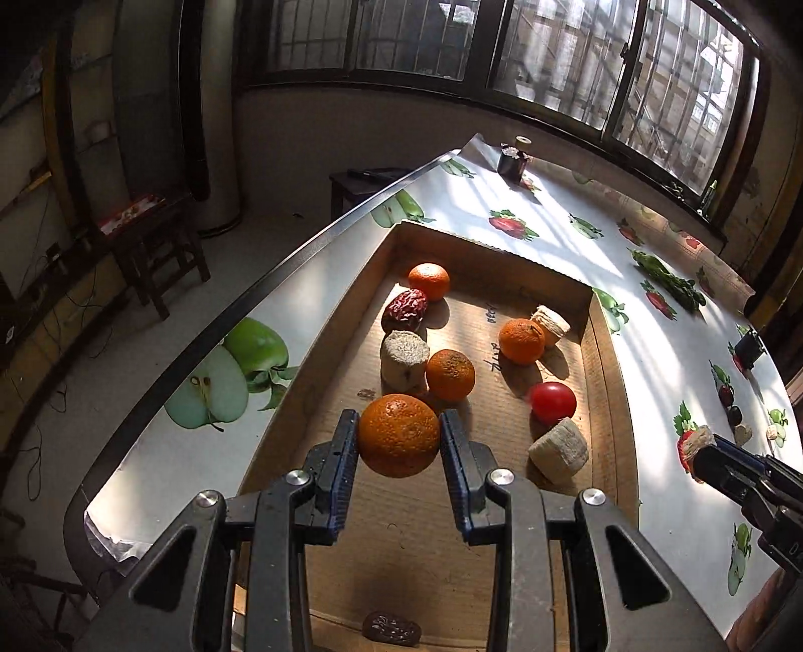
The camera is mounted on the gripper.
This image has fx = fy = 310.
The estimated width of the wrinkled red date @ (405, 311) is 29mm.
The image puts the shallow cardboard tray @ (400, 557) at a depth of 128mm.
